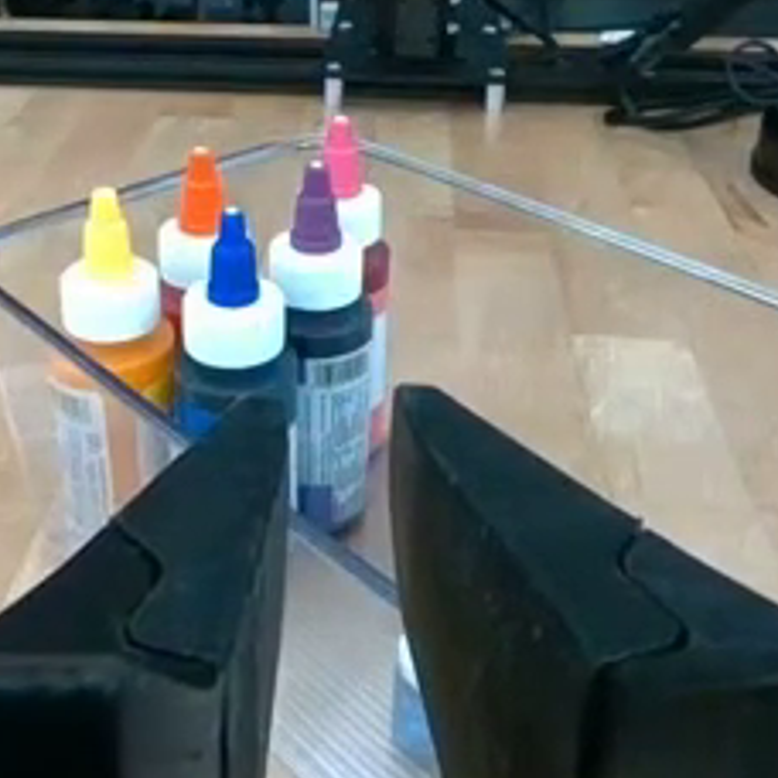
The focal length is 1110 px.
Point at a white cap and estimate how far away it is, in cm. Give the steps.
Location: (230, 336)
Edge pixels: (182, 325), (284, 325)
Span in the image = 284 - 182 = 102 px
Physical span: about 2.8 cm
Depth = focal length * physical span / span in the image = 1110 * 2.8 / 102 = 30.5 cm
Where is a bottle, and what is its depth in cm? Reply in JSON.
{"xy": [315, 261], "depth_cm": 28.7}
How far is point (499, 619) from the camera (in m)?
0.073
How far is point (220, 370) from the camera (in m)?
0.293
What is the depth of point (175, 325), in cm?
31.0
